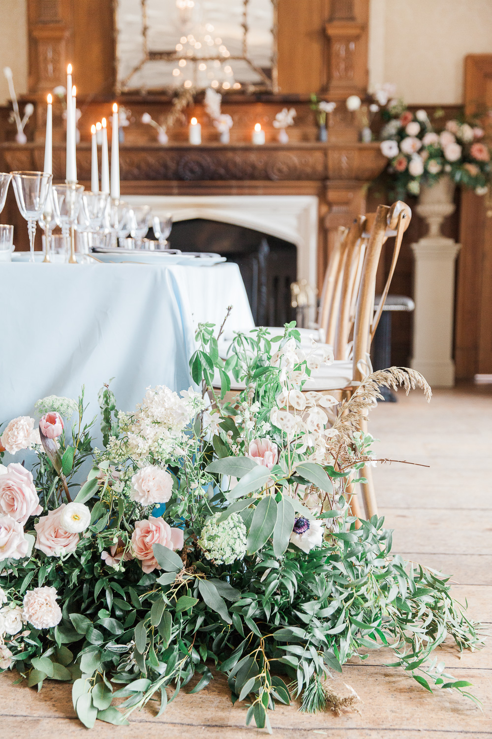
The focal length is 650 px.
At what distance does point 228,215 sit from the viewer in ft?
13.0

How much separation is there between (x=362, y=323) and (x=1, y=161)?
3145 millimetres

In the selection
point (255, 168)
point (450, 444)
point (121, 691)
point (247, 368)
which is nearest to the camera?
point (121, 691)

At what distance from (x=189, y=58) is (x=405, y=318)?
81.6 inches

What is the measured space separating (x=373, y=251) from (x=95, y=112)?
3046 millimetres

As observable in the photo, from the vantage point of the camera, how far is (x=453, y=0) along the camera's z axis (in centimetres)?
397

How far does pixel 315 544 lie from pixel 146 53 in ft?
11.8

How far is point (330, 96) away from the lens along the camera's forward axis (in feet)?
12.6

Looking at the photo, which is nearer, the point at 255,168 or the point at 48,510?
the point at 48,510

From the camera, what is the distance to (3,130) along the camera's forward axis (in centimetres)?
409

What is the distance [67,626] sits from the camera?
1.08m

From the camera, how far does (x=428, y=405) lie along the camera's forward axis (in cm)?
356

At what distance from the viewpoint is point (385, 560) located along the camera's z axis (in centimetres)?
117

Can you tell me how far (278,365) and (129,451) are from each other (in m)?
0.30

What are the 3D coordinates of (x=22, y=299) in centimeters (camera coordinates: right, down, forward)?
(-40, -12, 115)

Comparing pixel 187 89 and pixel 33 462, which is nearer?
pixel 33 462

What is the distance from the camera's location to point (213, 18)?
3.83 m

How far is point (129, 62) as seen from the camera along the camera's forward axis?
3873 mm

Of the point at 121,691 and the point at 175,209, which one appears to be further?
the point at 175,209

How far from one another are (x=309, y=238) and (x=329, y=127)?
0.65 meters

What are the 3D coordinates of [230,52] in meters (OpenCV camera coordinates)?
(-0.09, -1.87, 3.84)

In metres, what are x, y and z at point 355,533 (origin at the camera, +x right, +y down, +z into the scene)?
(0.19, 0.28, 1.12)

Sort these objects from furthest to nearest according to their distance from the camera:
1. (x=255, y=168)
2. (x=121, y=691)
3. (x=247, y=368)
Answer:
1. (x=255, y=168)
2. (x=247, y=368)
3. (x=121, y=691)
